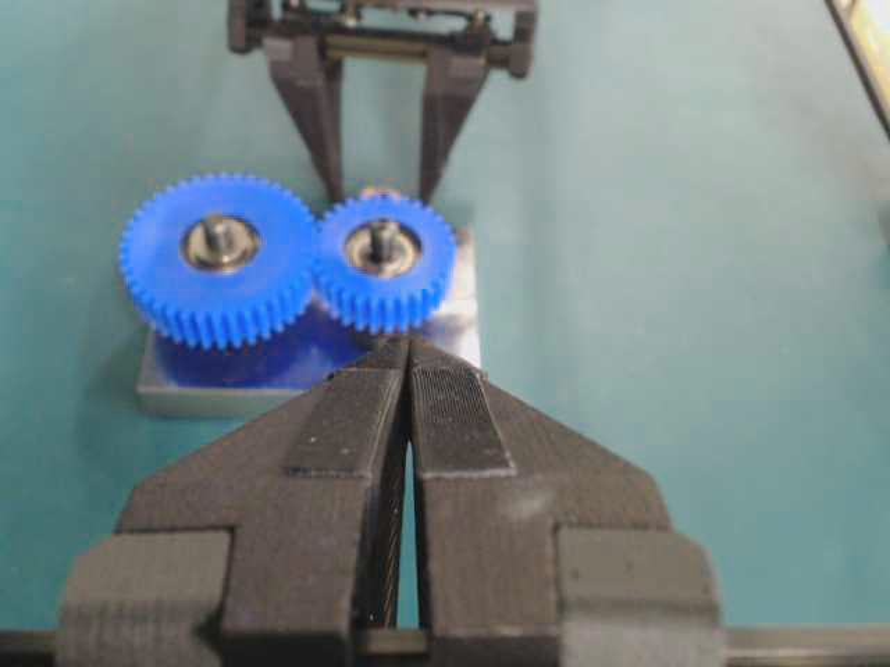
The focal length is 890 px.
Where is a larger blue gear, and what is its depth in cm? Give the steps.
Position in the image: (205, 309)
Opposite edges: (120, 262), (312, 262)
Apparent span = 312 - 120 = 192 px
Physical span ~ 7.9 cm
Distance = focal length * physical span / apparent span = 890 * 7.9 / 192 = 36.6 cm
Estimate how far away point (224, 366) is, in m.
0.386
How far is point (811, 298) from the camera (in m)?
0.456
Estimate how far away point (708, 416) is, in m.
0.409
